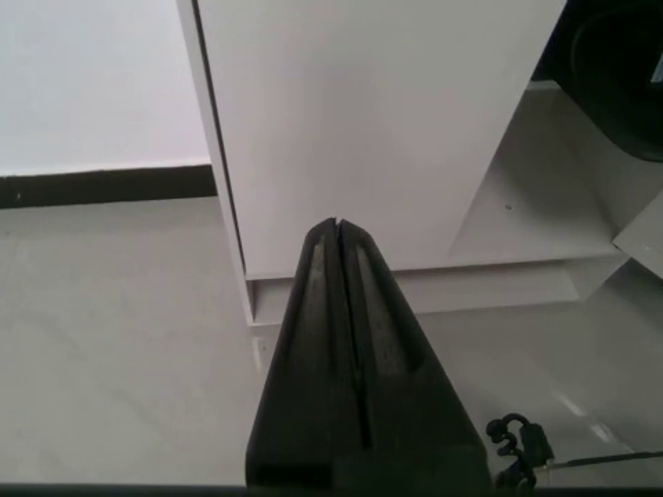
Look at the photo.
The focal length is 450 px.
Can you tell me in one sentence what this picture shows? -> A black gripper points toward a white cabinet standing on a shiny, pale floor, with a black cable lying at the lower right and a dark object at the upper right.
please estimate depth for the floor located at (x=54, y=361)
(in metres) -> Roughly 0.522 m
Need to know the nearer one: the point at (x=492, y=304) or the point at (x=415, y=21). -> The point at (x=415, y=21)
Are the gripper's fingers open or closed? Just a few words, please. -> Closed, or very nearly so
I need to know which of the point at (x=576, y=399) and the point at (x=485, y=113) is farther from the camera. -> The point at (x=576, y=399)
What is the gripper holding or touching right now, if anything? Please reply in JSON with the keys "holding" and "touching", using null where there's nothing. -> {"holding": null, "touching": null}
